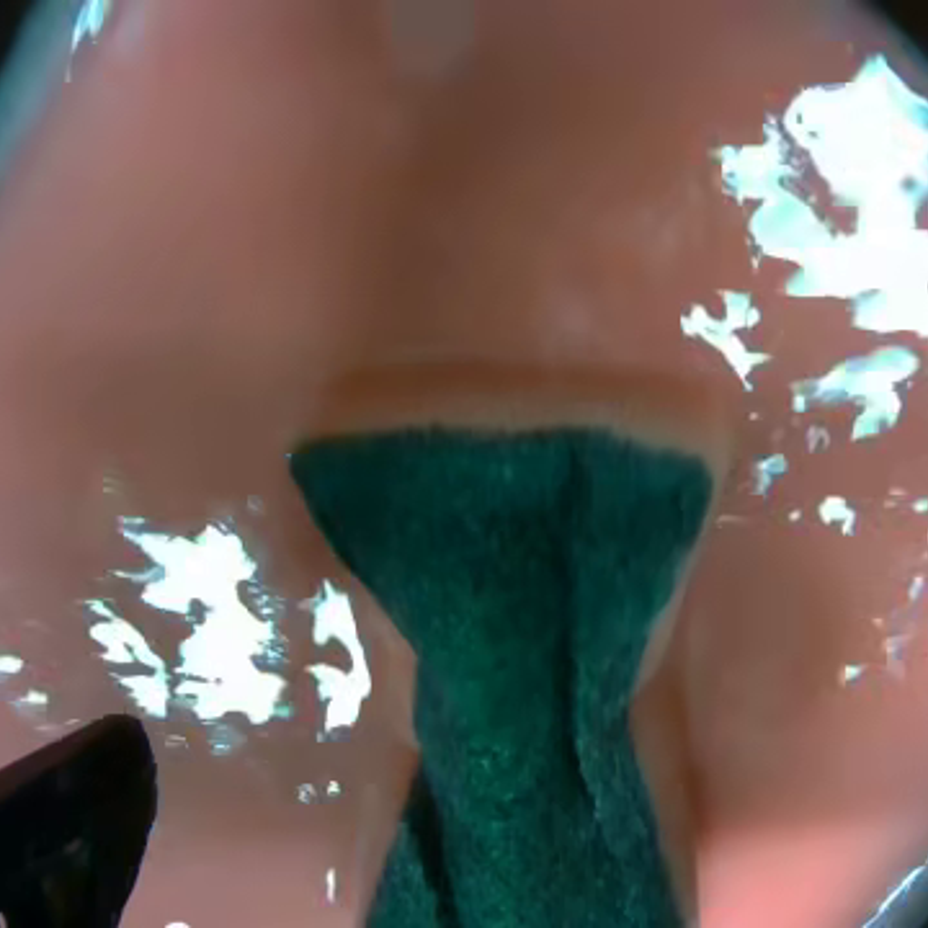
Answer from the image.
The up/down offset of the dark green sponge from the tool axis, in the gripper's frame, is 2 centimetres up.
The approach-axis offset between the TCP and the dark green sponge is 2 centimetres.
